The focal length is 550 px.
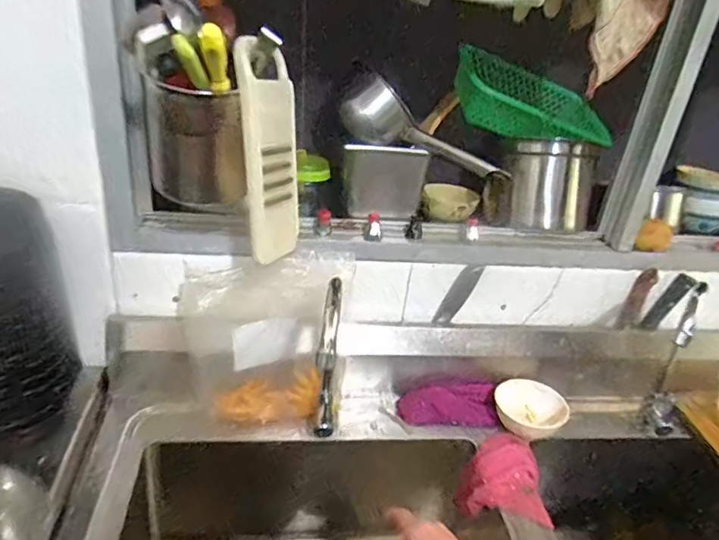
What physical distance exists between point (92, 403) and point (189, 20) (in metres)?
0.548

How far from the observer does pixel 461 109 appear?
907 mm

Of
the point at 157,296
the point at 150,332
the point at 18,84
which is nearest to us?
the point at 18,84

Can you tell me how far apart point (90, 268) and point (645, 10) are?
828mm

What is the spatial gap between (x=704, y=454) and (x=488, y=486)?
33.8 centimetres

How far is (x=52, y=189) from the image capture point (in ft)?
2.454

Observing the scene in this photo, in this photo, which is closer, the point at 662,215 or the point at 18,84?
the point at 18,84

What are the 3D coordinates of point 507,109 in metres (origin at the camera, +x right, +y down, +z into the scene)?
(0.234, -0.254, 0.880)

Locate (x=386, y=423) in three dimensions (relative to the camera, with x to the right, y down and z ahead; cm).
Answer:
(4.2, 24.3, 87.9)

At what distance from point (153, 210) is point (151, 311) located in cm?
15.8

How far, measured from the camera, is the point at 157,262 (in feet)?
2.662

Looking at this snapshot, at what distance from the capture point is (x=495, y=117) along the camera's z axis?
894mm

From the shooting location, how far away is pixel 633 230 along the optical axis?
2.966ft

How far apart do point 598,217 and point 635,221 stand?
0.056 m

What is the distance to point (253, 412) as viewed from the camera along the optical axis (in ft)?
2.817

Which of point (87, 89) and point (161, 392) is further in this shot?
point (161, 392)

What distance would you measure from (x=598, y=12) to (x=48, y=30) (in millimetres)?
668

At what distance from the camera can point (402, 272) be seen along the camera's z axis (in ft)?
2.917

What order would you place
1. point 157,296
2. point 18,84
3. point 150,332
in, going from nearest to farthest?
point 18,84
point 157,296
point 150,332

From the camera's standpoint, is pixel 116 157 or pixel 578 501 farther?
pixel 578 501

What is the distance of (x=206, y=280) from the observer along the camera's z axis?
0.729 meters

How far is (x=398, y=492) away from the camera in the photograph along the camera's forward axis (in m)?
0.945

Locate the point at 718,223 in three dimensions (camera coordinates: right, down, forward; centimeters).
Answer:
(65.9, -8.5, 101.7)
